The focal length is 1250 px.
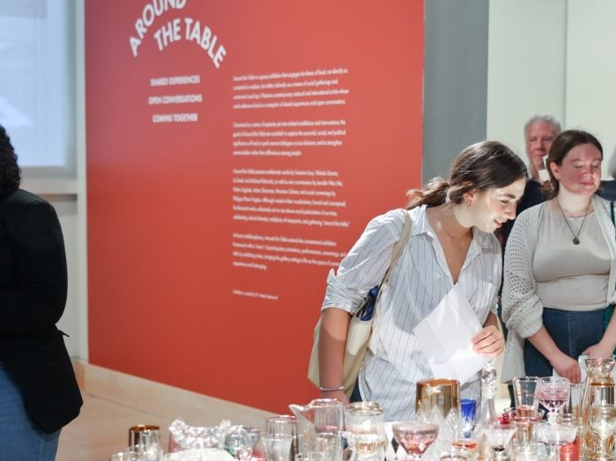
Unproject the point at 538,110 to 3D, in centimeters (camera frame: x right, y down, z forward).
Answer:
(178, -93, 961)

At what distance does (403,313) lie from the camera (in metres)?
3.23

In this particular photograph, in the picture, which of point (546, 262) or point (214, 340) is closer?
point (546, 262)

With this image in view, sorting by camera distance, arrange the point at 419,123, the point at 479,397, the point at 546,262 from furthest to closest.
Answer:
1. the point at 419,123
2. the point at 546,262
3. the point at 479,397

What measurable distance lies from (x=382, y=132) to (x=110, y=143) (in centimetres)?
261

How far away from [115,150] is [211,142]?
1.09 m

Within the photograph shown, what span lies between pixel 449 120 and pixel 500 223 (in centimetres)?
216

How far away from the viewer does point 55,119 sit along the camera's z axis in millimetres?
8142

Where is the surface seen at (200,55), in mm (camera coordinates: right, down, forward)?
(-557, -915, 6647)

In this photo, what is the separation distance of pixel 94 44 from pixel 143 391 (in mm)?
2091

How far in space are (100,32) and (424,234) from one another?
15.6ft

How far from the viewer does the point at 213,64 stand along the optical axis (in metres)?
6.54

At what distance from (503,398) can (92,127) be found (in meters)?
4.60

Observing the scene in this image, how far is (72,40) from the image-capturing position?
815cm

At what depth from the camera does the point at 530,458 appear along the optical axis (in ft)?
7.63

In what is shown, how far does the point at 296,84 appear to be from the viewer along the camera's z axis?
5946 mm

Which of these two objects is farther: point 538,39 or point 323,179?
point 538,39

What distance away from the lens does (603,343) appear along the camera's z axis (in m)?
4.03

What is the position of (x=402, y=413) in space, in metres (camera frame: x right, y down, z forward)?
(0.24, 0.47, 3.19)

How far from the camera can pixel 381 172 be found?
541cm

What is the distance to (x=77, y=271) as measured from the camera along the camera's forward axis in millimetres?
8102

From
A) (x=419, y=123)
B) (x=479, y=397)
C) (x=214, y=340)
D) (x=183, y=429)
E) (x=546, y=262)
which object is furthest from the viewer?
(x=214, y=340)

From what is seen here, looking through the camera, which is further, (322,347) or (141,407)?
(141,407)
